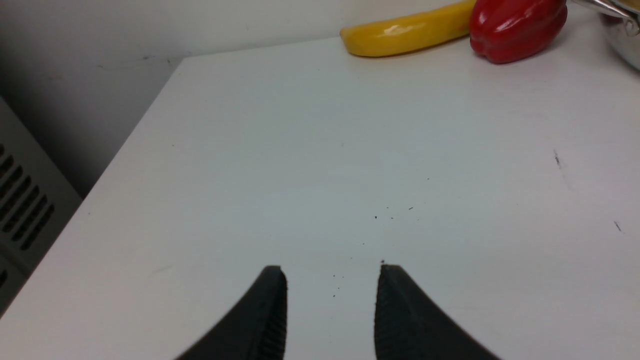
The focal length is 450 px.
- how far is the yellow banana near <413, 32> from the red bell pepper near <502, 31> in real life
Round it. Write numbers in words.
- three inches
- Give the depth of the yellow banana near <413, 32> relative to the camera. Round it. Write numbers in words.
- eighteen inches
